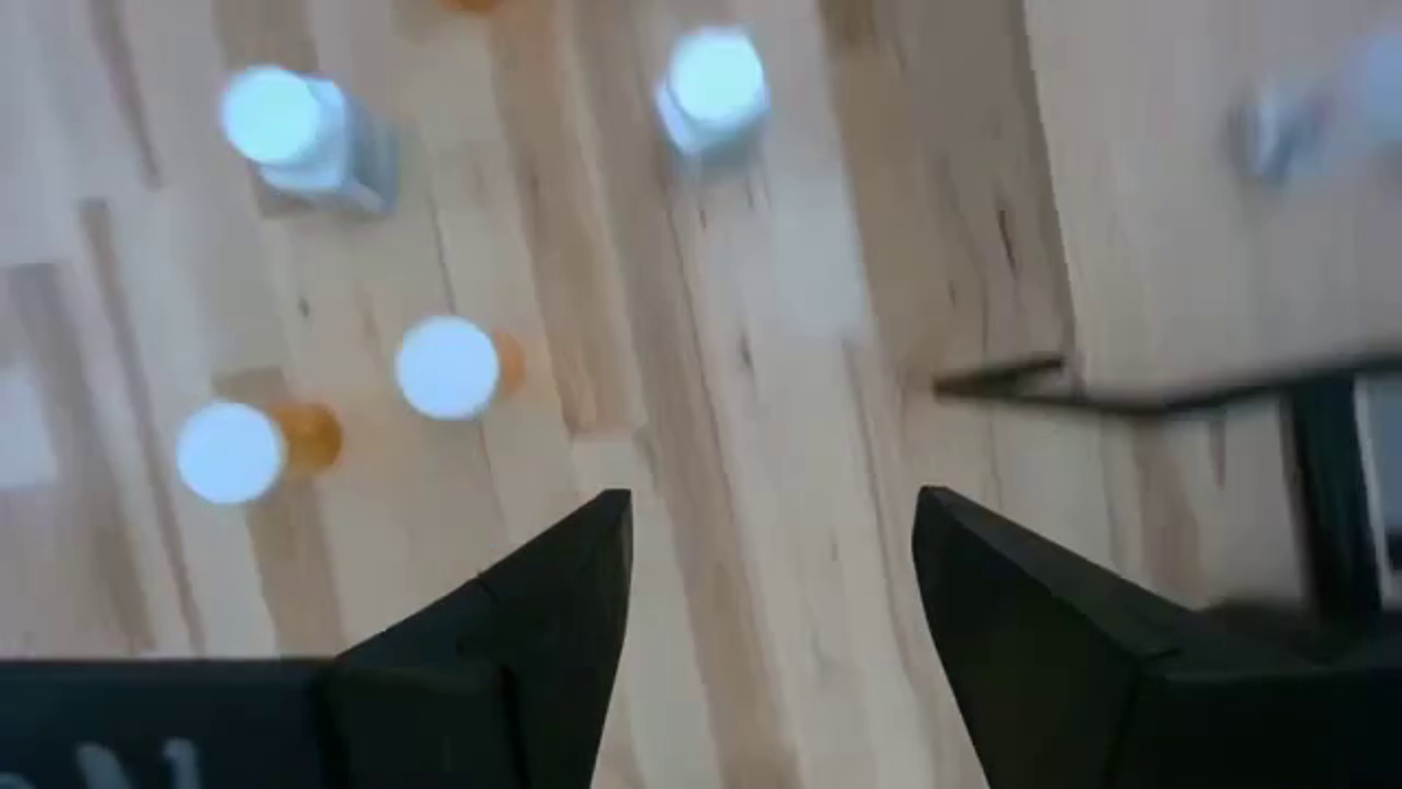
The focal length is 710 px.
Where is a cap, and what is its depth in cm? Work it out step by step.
Location: (270, 110)
Edge pixels: (222, 116), (325, 116)
Span in pixels = 325 - 222 = 103 px
Real span ~ 4.1 cm
Depth = focal length * real span / span in pixels = 710 * 4.1 / 103 = 28.3 cm
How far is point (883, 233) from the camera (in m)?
0.385
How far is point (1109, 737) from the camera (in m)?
0.062
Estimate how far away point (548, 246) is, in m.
0.377
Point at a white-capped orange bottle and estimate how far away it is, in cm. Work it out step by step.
Location: (250, 448)
Edge pixels: (259, 410), (259, 496)
Span in pixels = 496 - 410 = 86 px
Real span ~ 3.8 cm
Depth = focal length * real span / span in pixels = 710 * 3.8 / 86 = 31.4 cm
